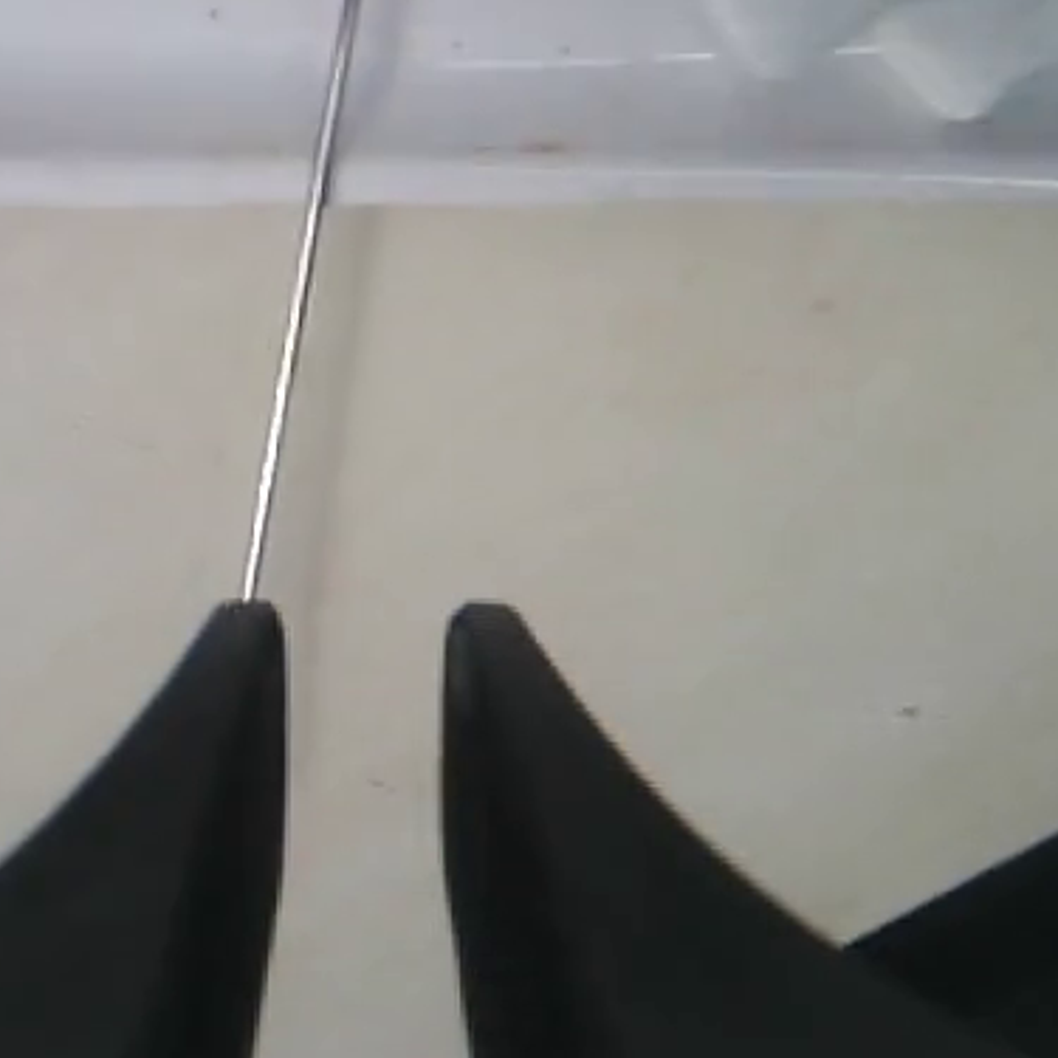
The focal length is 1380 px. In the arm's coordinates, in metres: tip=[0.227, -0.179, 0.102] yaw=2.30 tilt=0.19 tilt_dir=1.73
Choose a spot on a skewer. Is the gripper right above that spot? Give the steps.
Skewer: at (320, 196)
Going straight down, the gripper lands at: (258, 239)
Error right in the picture ~ 0.009 m
Error up in the picture ~ 0.008 m
Picture right, in the arm's axes = (cos(yaw), sin(yaw)) = (cos(2.30), sin(2.30)) = (-0.666, 0.746)
Picture up, in the arm's axes = (-sin(yaw), cos(yaw)) = (-0.746, -0.666)
Move = error right * picture right + error up * picture up = 0.009 * (-0.666, 0.746) + 0.008 * (-0.746, -0.666) = (-0.012, 0.001) m
Goal = tip + move = (0.227, -0.179) + (-0.012, 0.001) = (0.215, -0.178) m
Distance to move = sqrt((-0.012)**2 + 0.001**2) = 0.012 m
Lined up (within 0.02 m)? 0.012 < 0.02, so yes
